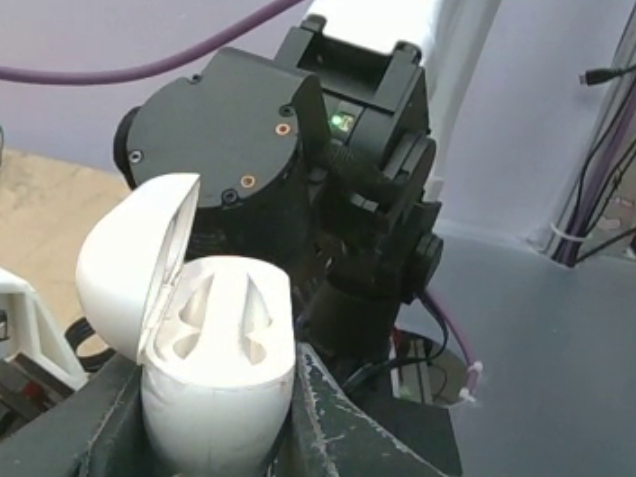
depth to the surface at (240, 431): 4 in.
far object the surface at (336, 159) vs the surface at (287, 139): The surface at (336, 159).
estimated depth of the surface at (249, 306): 5 in.
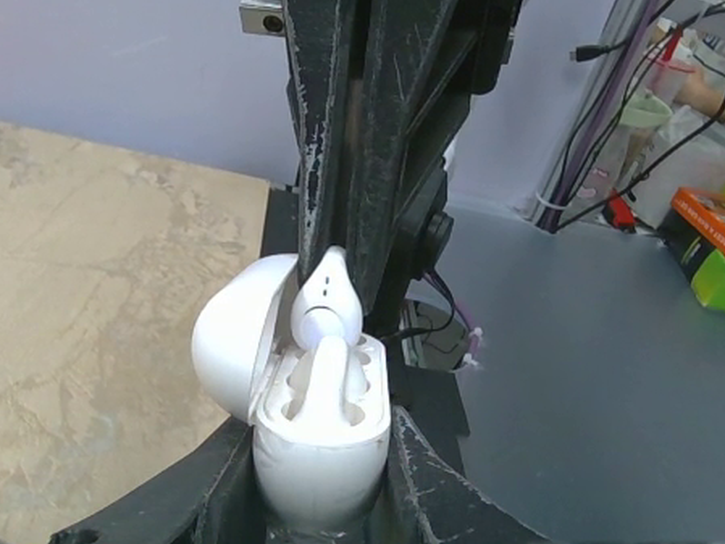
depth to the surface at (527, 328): 23 in.
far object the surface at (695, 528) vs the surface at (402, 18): The surface at (695, 528).
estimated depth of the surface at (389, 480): 4 in.
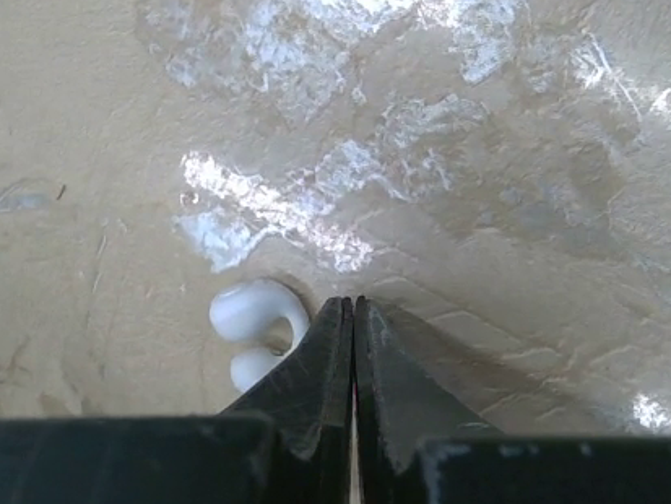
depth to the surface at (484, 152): 5 in.
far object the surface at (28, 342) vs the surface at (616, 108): The surface at (28, 342).
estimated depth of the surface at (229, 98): 6 in.
